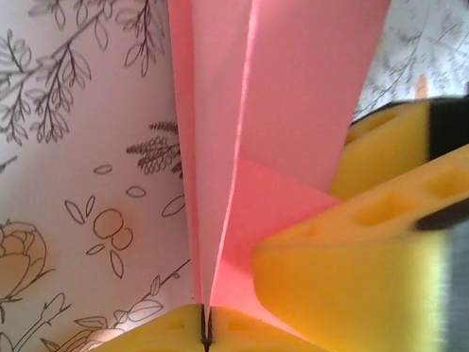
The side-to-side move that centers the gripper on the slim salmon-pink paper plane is 1.3 cm to the right.
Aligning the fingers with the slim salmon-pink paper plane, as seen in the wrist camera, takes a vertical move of 2.7 cm up.
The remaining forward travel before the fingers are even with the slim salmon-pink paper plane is 3.1 cm.
